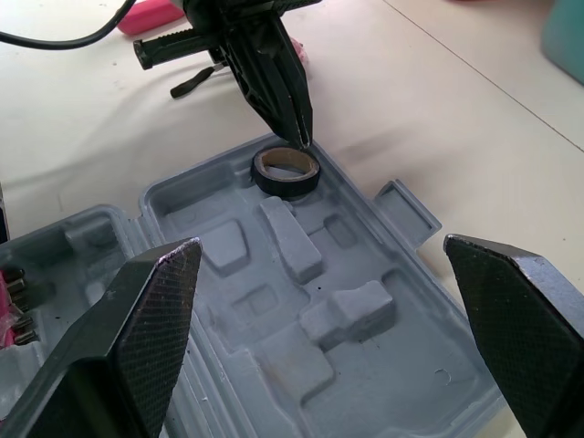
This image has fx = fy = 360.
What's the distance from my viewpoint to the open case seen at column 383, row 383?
about 17.3 centimetres
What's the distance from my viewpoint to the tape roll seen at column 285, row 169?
about 24.2 centimetres
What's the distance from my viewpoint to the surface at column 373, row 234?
about 20.9 centimetres
